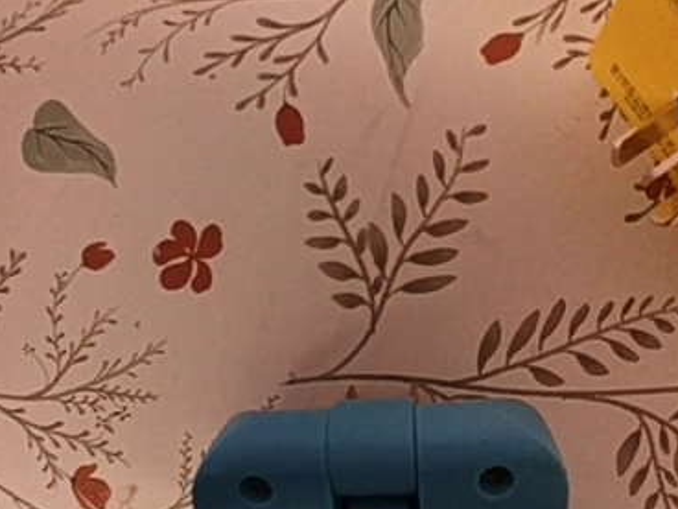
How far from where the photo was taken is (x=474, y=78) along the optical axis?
0.133 metres

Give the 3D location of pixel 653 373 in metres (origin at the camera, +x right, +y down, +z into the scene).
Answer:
(0.066, 0.024, 0.119)

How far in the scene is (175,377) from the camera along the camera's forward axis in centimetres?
13.4

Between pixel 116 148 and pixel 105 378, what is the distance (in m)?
0.054

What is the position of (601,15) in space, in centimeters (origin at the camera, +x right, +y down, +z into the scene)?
(6.0, -5.6, 13.0)

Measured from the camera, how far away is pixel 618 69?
117 millimetres

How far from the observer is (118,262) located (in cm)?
13.9

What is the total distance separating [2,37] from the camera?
0.504 feet

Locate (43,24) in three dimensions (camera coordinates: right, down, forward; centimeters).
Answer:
(-8.0, -6.3, 15.2)

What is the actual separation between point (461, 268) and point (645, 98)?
0.170ft

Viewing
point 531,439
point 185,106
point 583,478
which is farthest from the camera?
point 185,106

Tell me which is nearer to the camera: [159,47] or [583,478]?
[583,478]

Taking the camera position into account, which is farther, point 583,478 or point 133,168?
point 133,168

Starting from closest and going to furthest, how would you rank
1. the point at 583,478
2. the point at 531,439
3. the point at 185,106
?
1. the point at 531,439
2. the point at 583,478
3. the point at 185,106

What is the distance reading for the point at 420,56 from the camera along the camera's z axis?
135mm

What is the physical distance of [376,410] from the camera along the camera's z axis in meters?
0.103

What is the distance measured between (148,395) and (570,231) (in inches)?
3.88

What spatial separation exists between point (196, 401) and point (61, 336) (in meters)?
0.038

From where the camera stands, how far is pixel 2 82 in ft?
0.497

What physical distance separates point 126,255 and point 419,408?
0.077 meters

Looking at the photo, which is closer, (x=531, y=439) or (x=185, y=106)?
(x=531, y=439)

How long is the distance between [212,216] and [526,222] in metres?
0.068

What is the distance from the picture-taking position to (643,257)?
123 millimetres
